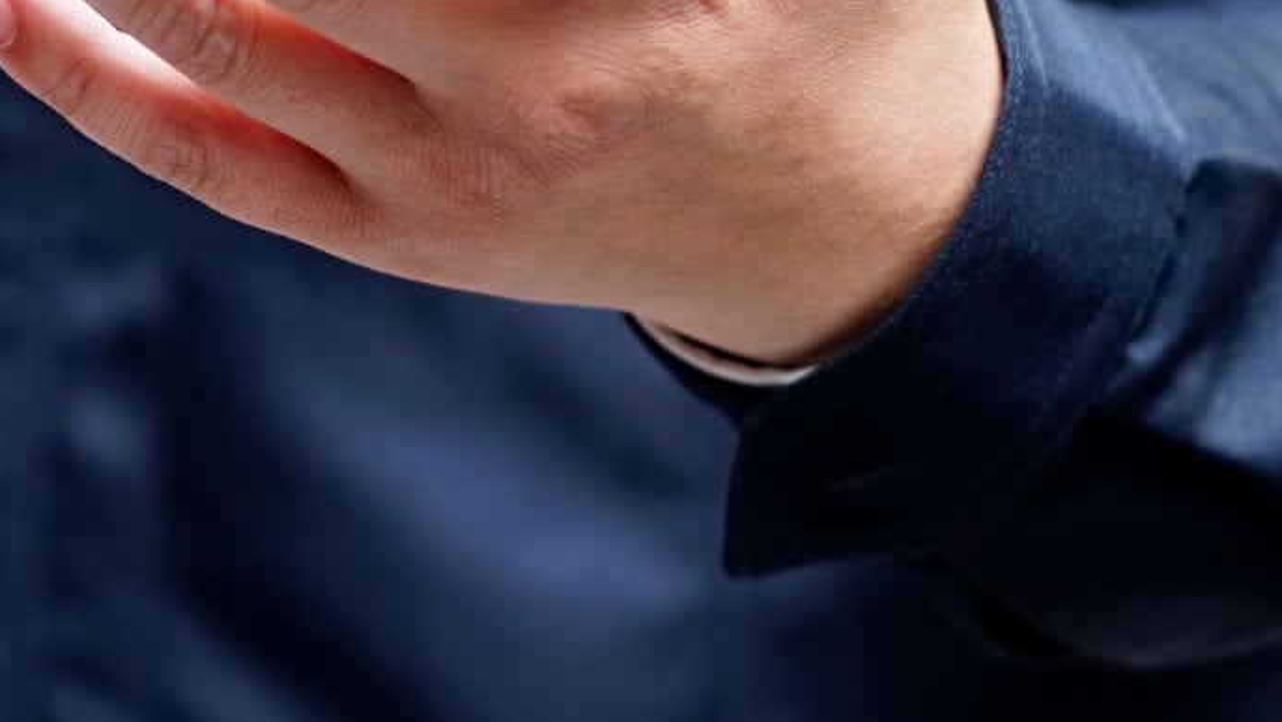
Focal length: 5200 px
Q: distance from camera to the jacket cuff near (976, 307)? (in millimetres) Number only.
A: 871
